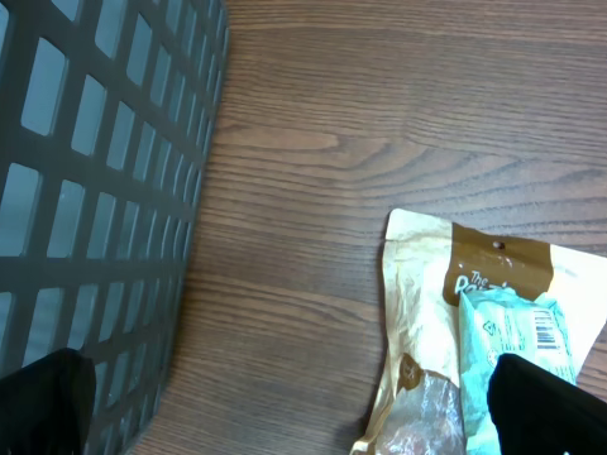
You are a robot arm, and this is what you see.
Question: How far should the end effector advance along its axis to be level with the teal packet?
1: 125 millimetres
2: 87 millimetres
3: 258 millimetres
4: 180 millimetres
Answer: 1

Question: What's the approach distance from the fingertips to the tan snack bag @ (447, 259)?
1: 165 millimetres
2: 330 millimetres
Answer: 1

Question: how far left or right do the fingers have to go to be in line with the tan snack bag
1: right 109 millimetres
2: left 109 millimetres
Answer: 1

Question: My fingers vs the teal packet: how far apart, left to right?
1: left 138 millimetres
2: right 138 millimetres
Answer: 2

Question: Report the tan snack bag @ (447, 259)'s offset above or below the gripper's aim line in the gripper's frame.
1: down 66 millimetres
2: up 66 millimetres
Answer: 1

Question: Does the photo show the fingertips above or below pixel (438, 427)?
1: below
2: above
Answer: 2

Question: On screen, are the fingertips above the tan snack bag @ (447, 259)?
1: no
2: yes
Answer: 1

